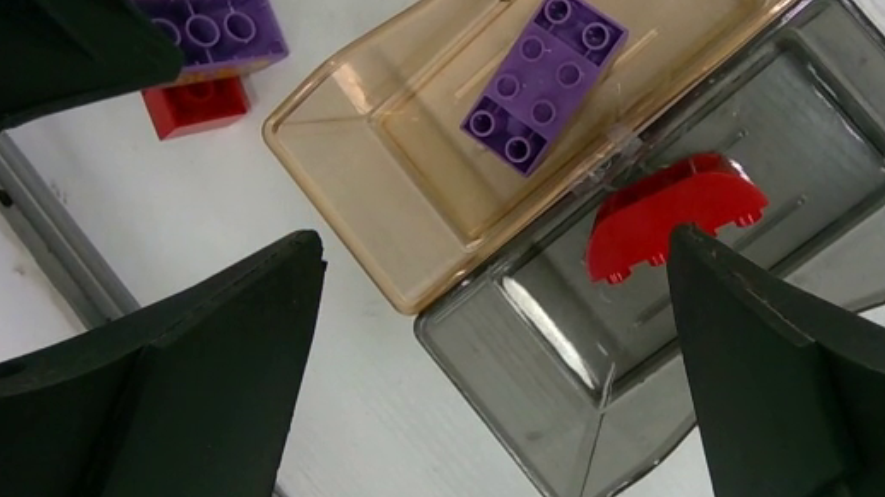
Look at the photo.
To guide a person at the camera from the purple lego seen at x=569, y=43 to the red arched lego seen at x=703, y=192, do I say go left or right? right
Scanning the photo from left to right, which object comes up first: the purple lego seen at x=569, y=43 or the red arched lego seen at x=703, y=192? the purple lego
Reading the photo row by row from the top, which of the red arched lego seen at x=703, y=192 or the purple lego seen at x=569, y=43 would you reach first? the purple lego
